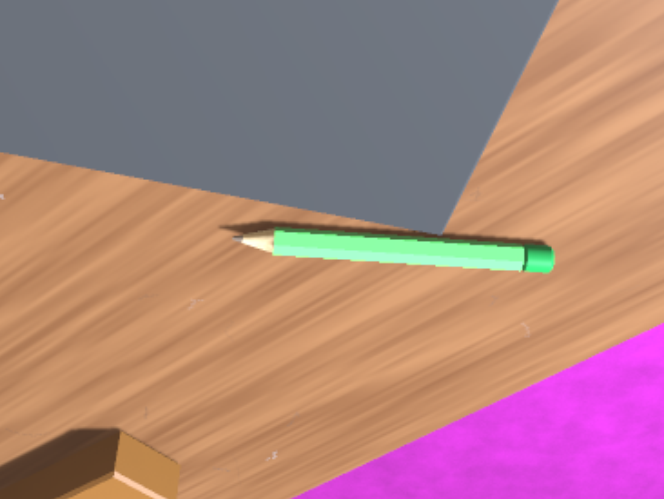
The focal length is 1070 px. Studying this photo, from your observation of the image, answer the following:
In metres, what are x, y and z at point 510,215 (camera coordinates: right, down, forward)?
(0.049, -0.009, 0.293)

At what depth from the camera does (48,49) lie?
16.2cm

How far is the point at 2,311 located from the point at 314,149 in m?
0.178

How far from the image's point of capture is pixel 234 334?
13.11 inches

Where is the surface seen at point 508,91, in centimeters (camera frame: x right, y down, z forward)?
(2.8, -2.5, 16.7)

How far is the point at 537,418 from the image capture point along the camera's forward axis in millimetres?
1722

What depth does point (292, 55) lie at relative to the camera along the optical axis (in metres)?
0.162

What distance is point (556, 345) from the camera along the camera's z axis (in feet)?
1.106

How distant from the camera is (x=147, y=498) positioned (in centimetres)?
37.0

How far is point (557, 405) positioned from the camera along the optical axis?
1.695 m

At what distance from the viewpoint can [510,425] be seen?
173.7cm
